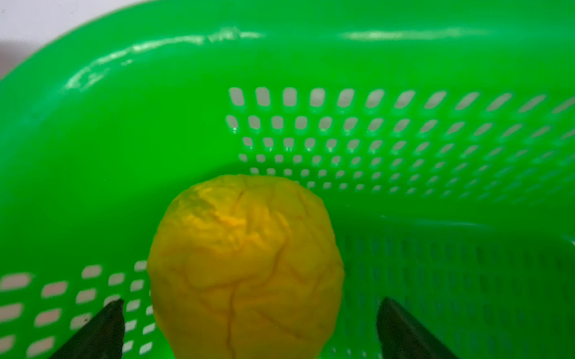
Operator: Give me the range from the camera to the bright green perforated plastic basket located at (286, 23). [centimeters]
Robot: Its depth is about 5.9 cm.
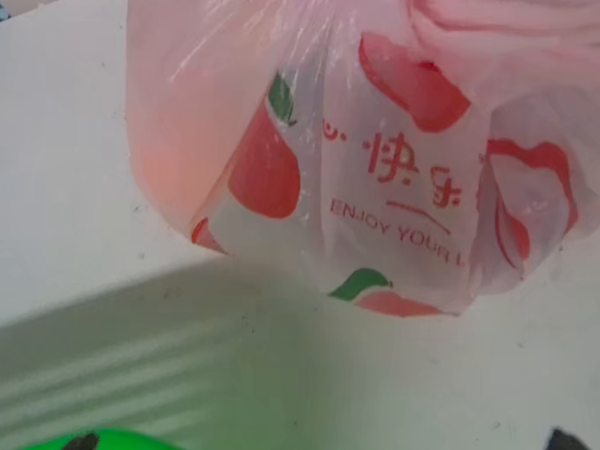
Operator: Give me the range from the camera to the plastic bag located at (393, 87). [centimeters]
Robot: Its depth is about 18.9 cm.
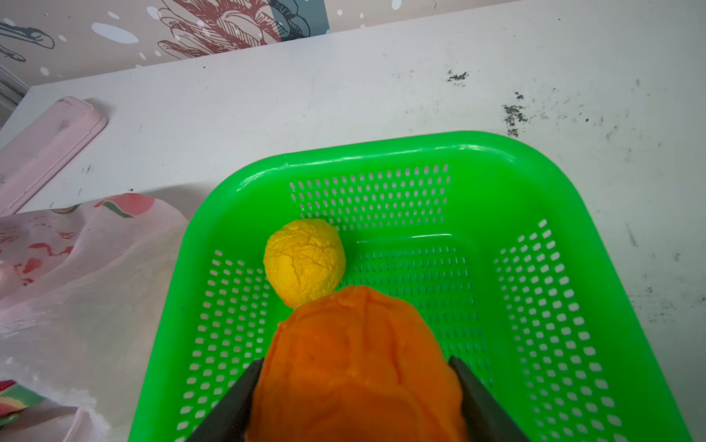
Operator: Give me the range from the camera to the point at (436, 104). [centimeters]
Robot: Its depth is about 34.0 cm.
